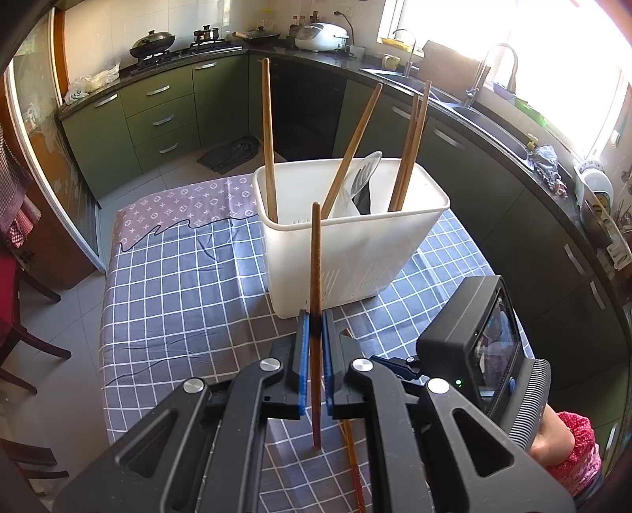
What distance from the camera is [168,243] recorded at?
299 millimetres

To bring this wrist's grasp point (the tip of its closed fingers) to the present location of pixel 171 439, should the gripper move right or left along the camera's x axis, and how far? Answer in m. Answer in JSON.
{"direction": "left", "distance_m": 0.037}

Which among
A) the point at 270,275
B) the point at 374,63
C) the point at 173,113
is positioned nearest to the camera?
the point at 270,275

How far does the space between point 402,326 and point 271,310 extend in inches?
6.15

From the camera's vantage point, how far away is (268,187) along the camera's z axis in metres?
0.165

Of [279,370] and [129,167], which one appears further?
[129,167]

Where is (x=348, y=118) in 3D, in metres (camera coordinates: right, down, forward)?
(0.152, -0.620, 0.944)

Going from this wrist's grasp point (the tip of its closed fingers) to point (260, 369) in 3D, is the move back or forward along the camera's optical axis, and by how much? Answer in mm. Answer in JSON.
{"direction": "back", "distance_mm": 54}

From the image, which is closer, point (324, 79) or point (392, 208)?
point (392, 208)

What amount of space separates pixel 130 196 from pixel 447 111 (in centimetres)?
185.5

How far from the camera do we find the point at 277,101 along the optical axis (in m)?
1.238

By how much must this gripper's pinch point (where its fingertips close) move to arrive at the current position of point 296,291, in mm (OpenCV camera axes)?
(-15, -7, 73)

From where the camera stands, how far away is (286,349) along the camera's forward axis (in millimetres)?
92

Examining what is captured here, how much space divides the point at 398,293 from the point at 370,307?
4.6 cm

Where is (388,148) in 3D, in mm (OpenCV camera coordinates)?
(298, -447, 879)

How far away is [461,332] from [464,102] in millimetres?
1217

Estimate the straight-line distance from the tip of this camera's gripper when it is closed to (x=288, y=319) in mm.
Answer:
139

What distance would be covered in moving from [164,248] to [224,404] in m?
0.298

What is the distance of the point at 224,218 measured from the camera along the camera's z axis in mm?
333

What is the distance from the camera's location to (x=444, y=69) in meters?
0.828

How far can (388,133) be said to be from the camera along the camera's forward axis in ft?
2.729

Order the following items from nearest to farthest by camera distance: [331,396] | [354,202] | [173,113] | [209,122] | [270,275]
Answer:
[331,396]
[270,275]
[354,202]
[173,113]
[209,122]

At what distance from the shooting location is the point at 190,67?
38.31 inches

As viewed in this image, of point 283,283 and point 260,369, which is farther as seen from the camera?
point 283,283

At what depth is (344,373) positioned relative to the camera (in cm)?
7.8

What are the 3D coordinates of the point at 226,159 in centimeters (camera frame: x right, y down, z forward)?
(-63.4, -71.3, 156.5)

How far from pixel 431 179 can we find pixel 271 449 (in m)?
0.288
